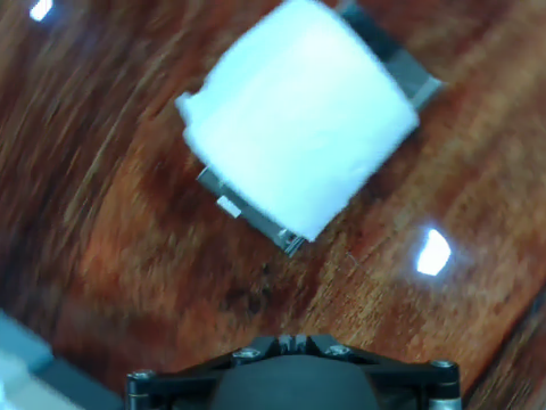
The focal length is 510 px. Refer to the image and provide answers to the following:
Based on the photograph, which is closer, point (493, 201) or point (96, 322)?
point (493, 201)

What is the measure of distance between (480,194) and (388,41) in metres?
0.143

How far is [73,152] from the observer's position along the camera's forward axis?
1.462 feet

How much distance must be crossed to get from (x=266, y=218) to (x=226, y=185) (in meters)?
0.042

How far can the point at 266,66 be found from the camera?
30.9 cm

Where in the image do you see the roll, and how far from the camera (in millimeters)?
(298, 114), 303 millimeters

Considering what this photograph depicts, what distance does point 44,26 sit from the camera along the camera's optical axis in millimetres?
438

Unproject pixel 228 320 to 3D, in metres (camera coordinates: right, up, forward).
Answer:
(-0.039, -0.100, 0.445)

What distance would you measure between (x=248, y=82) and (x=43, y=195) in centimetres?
23.7

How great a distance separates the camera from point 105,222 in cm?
44.8

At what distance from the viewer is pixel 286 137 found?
0.305 meters

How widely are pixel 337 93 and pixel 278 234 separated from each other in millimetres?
156

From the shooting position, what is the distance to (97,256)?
45.2cm

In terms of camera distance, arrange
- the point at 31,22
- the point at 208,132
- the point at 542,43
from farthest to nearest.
1. the point at 31,22
2. the point at 542,43
3. the point at 208,132

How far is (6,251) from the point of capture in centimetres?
46.0

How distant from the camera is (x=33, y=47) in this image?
0.441 metres

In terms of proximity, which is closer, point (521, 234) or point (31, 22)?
point (521, 234)

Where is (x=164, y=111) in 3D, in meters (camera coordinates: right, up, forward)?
(-0.090, 0.078, 0.434)
